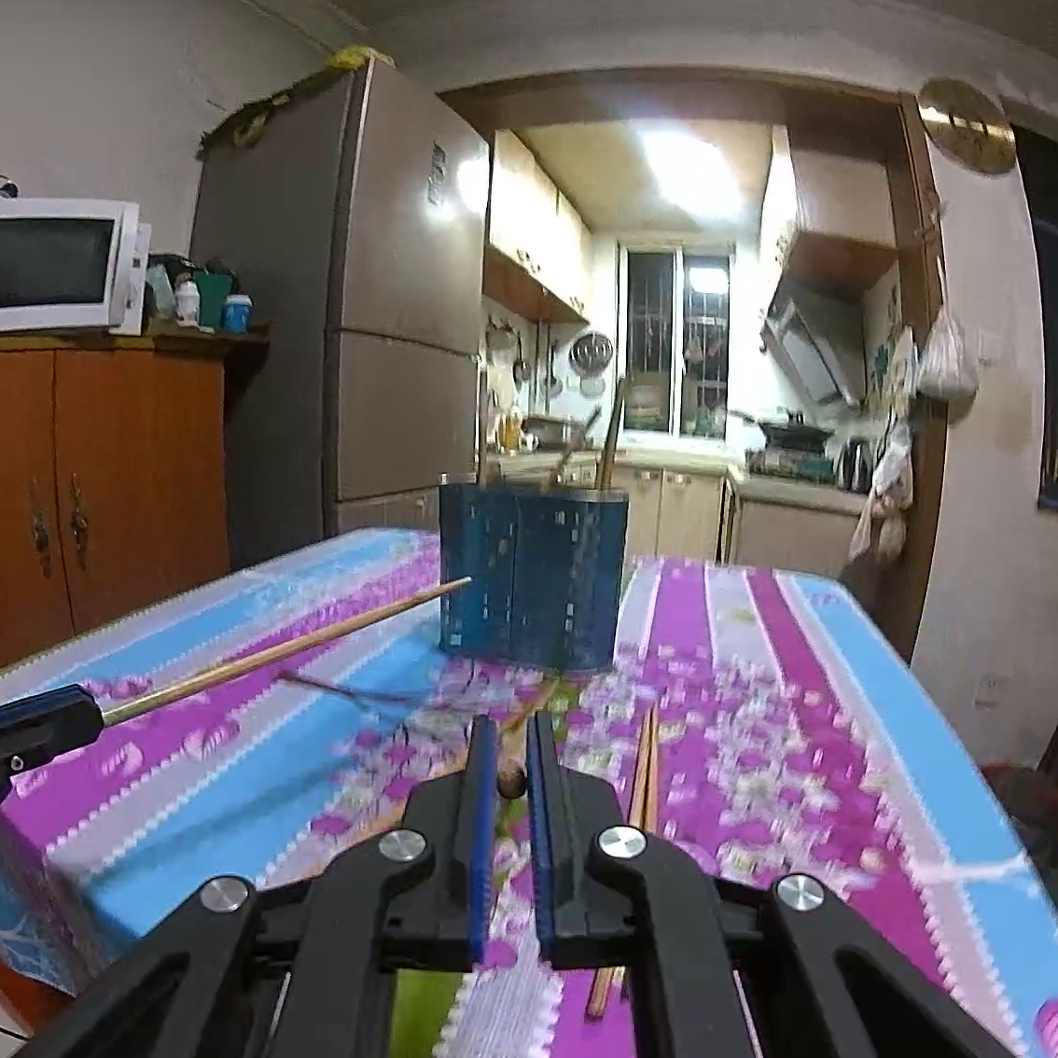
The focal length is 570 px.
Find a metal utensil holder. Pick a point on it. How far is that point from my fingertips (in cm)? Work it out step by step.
Where the fingertips would meet: pixel (517, 755), depth ≈ 12.9 cm
Metal utensil holder: pixel (543, 558), depth ≈ 41.5 cm
Ahead = object depth − fingertip depth = 41.5 − 12.9 = 28.6 cm
Right of the fingertips ≈ 2.1 cm
Down from the fingertips ≈ -6.5 cm
Total distance = √(ahead² + right² + down²) = √(28.6² + 2.1² + (-6.5)²) = 29.4 cm
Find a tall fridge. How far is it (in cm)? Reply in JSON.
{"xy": [346, 221], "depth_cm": 91.9}
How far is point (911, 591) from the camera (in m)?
1.33
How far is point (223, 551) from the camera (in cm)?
111.9
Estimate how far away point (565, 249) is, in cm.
277.5
